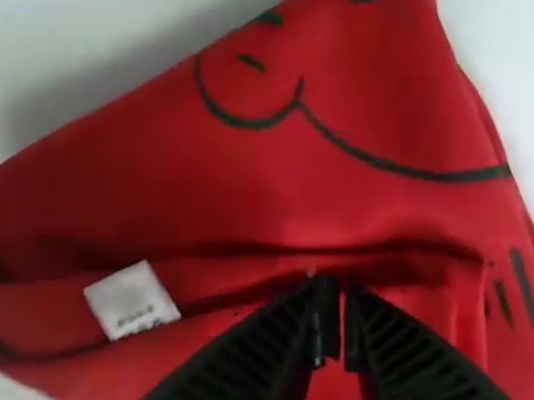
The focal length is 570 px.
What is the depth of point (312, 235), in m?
0.146
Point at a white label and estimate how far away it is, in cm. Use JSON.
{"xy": [132, 301], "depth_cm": 14.3}
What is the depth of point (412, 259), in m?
0.148
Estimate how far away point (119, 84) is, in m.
0.164
